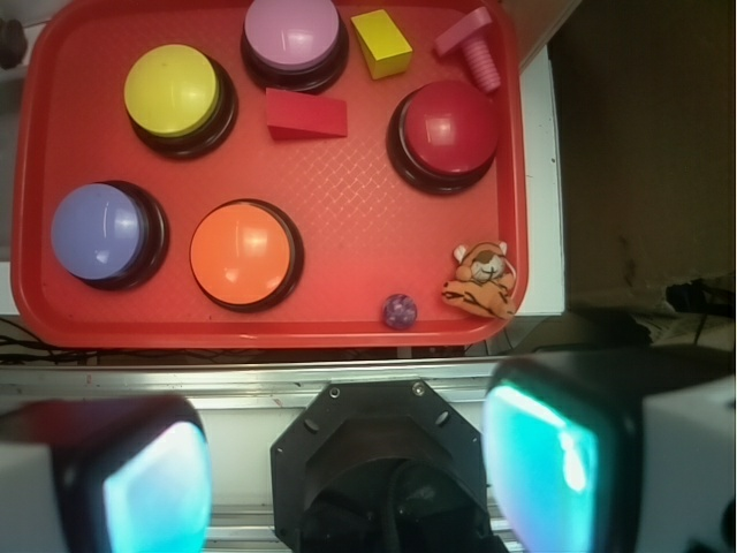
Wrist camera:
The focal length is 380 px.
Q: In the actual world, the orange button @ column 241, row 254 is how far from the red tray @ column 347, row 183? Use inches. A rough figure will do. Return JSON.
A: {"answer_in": 4}
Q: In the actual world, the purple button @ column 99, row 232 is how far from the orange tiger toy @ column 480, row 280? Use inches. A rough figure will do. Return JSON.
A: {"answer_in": 11}
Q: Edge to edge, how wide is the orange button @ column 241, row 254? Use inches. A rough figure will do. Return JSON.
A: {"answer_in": 3}
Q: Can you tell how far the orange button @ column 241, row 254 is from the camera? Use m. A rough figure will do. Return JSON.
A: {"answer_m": 0.27}
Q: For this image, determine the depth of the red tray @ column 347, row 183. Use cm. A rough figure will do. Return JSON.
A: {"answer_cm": 31}
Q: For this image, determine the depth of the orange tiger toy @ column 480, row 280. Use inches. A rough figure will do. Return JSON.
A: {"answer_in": 11}
